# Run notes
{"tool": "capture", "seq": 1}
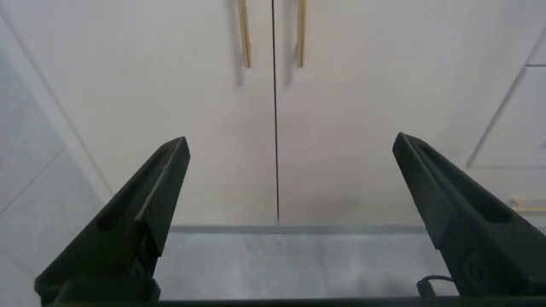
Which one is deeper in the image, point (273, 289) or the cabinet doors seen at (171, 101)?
Point (273, 289).
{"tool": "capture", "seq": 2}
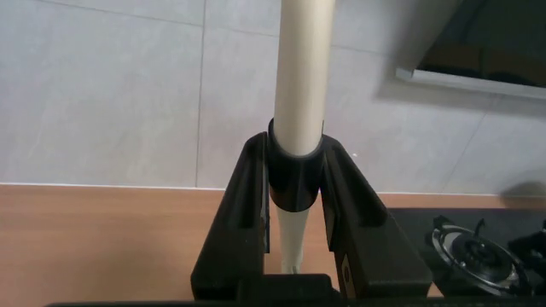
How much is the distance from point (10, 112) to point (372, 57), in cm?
About 79.5 centimetres.
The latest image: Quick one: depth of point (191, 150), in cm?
About 71.5 centimetres.
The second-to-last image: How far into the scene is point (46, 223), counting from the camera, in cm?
About 54.4 centimetres.
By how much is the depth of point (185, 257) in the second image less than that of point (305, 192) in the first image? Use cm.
14.4 centimetres.
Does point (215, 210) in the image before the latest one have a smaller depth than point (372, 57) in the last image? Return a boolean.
False
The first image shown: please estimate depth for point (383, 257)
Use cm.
About 82.1 centimetres.
